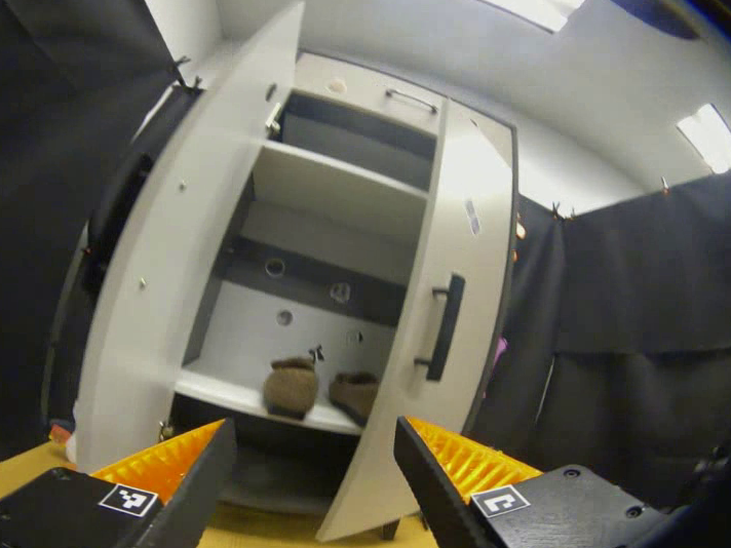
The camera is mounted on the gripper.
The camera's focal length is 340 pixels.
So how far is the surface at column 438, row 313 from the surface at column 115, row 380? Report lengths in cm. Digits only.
40.8

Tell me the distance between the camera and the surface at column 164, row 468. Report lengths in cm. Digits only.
8.2

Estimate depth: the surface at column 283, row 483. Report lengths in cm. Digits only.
52.3

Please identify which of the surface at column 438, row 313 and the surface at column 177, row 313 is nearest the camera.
surface at column 177, row 313

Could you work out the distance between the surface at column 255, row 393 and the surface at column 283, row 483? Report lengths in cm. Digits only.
24.6

